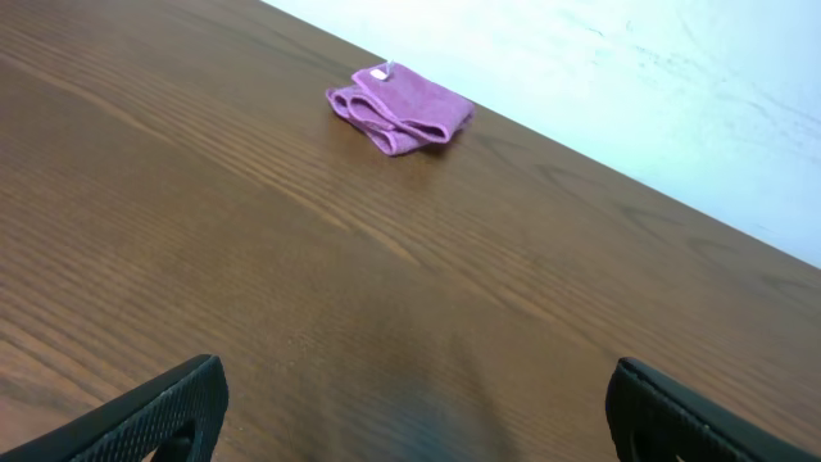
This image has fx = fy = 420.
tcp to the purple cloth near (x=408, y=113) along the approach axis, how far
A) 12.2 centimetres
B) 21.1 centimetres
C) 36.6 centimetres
C
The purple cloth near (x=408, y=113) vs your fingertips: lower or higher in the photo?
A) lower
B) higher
B
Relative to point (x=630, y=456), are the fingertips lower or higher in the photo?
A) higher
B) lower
A
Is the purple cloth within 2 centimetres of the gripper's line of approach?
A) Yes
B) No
A
